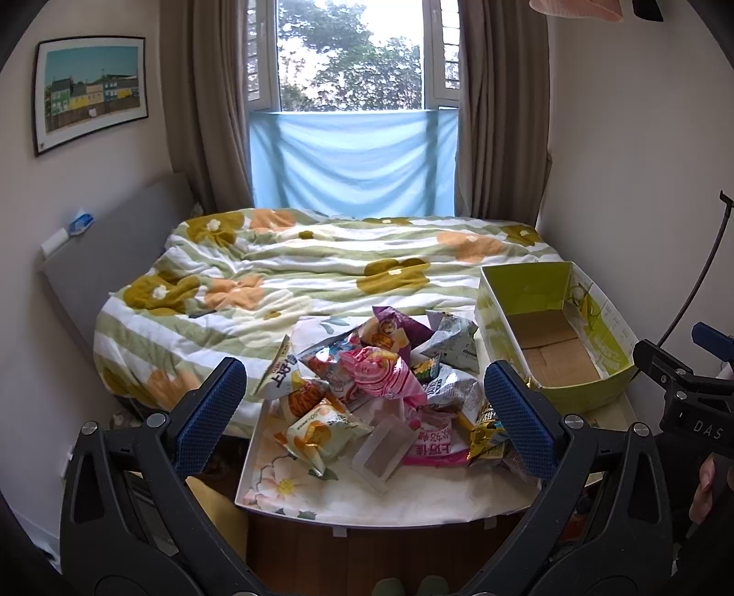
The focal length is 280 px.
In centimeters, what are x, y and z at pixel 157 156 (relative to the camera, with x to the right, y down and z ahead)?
(-113.0, -67.8, 110.0)

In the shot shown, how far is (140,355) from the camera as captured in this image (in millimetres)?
698

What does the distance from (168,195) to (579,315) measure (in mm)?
1804

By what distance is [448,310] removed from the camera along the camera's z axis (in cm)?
92.3

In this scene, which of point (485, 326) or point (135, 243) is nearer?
point (485, 326)

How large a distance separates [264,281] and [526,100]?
1545mm

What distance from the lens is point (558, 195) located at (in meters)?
1.247

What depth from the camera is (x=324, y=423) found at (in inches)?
14.34

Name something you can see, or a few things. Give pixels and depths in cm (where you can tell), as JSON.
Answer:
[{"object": "grey headboard", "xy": [115, 257]}, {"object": "blue cloth", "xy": [353, 165], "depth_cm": 151.8}, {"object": "small white floral table", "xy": [367, 500], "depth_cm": 31.5}]

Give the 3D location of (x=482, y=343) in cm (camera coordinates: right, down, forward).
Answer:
(24.6, 13.0, 55.7)

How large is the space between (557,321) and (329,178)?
138.2 cm

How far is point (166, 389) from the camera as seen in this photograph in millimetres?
702

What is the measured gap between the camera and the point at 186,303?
92.9cm

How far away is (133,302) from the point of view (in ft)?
2.661

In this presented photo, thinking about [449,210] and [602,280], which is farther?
[449,210]

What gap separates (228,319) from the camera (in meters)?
0.934

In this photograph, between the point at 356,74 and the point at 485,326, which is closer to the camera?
the point at 485,326

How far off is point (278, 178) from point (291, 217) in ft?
0.917
